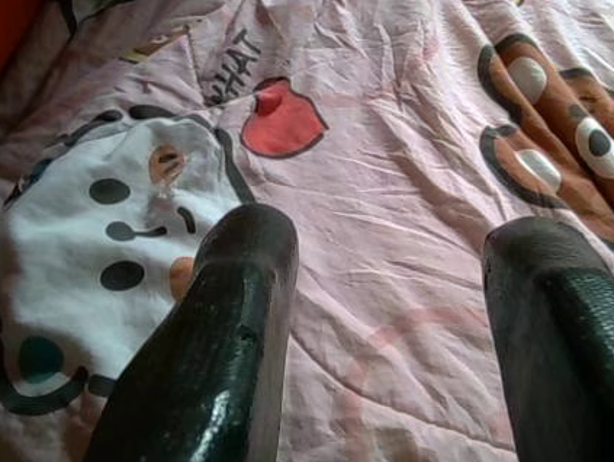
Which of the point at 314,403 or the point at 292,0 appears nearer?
the point at 314,403

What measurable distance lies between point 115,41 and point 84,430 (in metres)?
0.306

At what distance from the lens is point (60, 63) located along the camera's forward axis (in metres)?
0.478

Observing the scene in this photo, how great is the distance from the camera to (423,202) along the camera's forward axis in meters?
0.380

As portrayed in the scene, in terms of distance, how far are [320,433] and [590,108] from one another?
326 mm

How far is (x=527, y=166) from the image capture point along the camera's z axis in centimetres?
40.3

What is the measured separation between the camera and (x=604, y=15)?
50.8 centimetres

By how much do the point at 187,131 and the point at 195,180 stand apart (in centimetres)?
3.9

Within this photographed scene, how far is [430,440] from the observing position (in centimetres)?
29.3

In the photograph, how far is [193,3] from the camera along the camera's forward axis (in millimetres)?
473

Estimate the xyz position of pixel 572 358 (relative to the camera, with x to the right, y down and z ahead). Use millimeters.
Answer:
(29, 14, 62)

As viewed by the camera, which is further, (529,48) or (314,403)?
(529,48)

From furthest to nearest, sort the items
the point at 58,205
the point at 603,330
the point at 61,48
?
the point at 61,48
the point at 58,205
the point at 603,330

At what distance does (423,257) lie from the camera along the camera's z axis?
0.357 meters

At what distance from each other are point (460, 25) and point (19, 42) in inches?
13.94

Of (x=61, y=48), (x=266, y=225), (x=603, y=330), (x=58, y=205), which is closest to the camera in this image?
(x=603, y=330)

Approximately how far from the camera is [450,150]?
401mm

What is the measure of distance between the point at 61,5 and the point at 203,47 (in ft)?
0.521

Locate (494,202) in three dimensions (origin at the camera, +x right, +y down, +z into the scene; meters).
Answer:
(0.124, -0.019, 0.380)

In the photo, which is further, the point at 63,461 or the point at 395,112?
the point at 395,112

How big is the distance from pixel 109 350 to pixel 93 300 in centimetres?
3.0

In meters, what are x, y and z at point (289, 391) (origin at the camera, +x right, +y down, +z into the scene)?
(-0.009, 0.083, 0.306)

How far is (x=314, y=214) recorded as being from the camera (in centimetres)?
36.9
